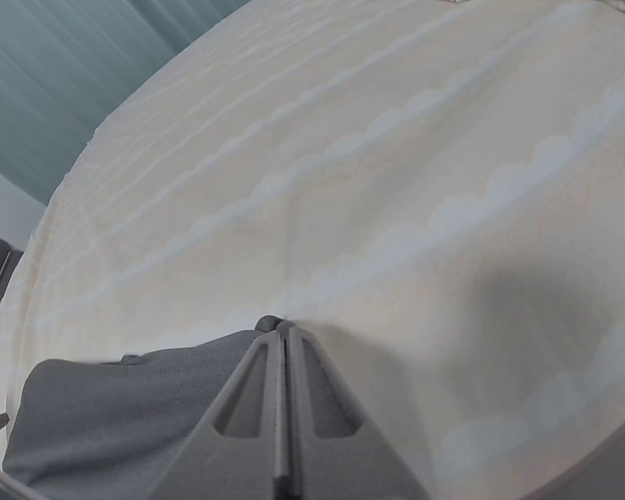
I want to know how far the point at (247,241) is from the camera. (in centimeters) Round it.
The depth is 15 cm.
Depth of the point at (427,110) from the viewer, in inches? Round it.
It's 5 in away.
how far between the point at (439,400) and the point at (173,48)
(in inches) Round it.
I'd say 62 in.
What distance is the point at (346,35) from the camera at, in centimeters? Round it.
That's 22 cm.
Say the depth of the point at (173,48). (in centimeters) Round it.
The camera is 99 cm from the point at (173,48).
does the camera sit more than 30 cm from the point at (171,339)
no
